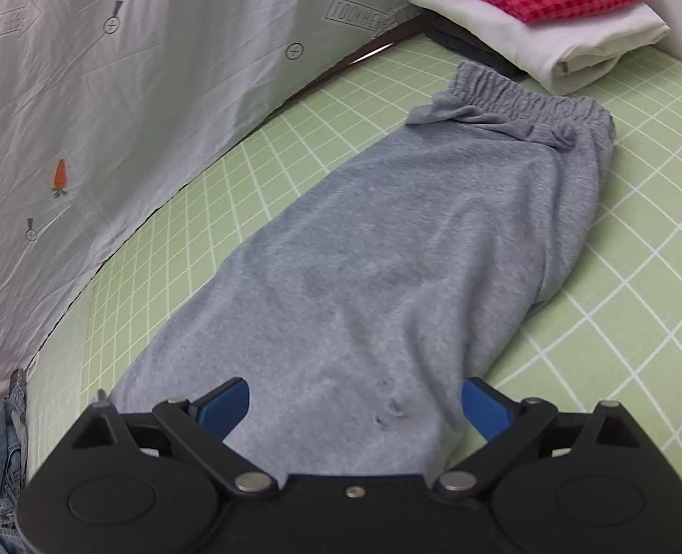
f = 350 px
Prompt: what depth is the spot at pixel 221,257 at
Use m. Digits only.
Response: 0.364

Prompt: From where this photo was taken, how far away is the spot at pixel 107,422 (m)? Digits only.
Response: 0.068

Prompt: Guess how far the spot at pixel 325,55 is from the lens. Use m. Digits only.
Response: 0.463

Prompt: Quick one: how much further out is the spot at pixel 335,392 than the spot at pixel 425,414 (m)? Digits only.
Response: 0.039

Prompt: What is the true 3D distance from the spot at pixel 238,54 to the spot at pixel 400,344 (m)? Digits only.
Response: 0.486

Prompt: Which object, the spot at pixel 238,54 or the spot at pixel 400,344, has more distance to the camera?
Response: spot at pixel 238,54

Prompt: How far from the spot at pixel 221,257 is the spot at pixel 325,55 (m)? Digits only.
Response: 0.351

